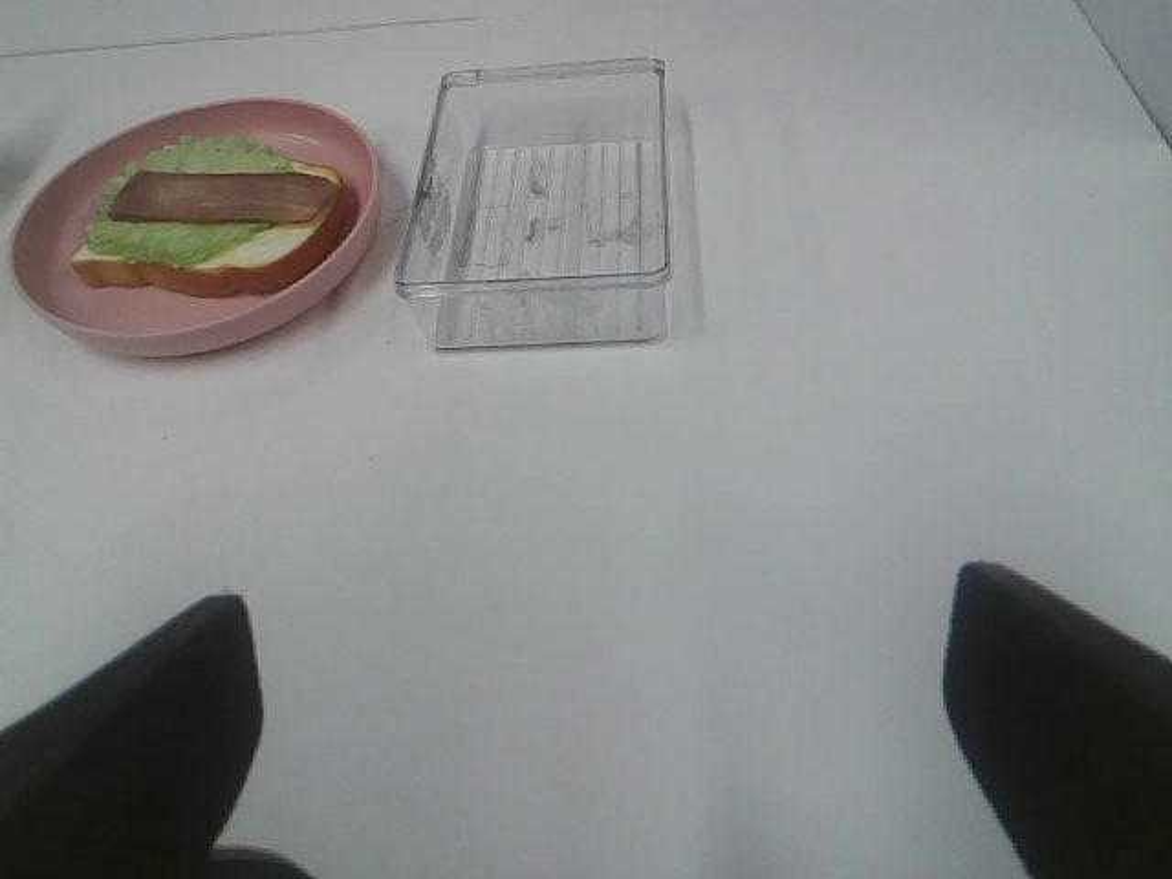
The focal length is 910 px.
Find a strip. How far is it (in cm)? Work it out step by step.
Location: (282, 196)
Edges: (116, 197), (330, 197)
Size in pixels = 330 - 116 = 214 px
Actual size ~ 12.2 cm
Depth = focal length * actual size / size in pixels = 910 * 12.2 / 214 = 51.9 cm
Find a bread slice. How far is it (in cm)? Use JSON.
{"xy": [279, 255], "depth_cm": 48.7}
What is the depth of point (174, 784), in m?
0.098
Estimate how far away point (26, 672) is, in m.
0.373
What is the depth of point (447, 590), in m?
0.379
